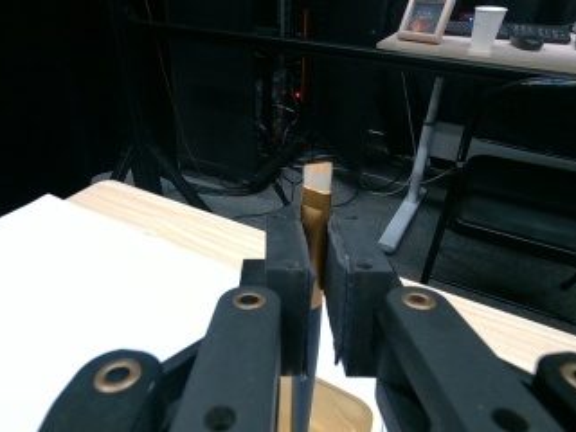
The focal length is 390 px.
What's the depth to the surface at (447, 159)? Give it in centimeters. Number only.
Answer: 158.8
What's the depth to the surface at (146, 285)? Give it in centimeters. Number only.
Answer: 42.5
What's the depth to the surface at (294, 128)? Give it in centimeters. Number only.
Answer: 200.4
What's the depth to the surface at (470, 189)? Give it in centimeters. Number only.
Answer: 102.5
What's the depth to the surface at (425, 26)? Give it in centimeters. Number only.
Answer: 108.3
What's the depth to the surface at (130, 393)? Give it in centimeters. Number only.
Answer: 5.3
